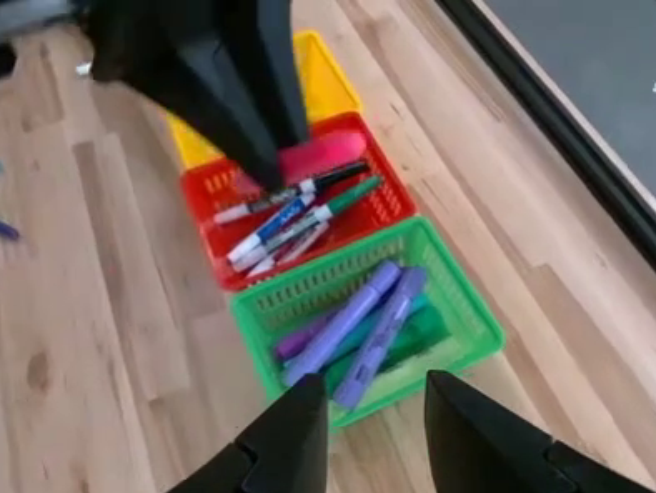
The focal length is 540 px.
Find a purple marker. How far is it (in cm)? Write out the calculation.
Location: (370, 358)
Edge pixels: (343, 405), (420, 268)
Size in the image = sqrt((420 - 343)^2 + (405 - 268)^2) = 157 px
Actual size: about 11.5 cm
Depth = focal length * actual size / size in the image = 540 * 11.5 / 157 = 39.6 cm
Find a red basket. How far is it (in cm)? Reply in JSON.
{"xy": [383, 209], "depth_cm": 43.2}
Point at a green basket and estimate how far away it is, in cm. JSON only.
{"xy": [280, 302], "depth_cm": 38.8}
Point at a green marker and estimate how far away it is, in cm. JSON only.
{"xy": [337, 207], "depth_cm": 42.1}
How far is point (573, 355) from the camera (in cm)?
39.3
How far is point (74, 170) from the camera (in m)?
0.504
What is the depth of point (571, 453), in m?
0.070
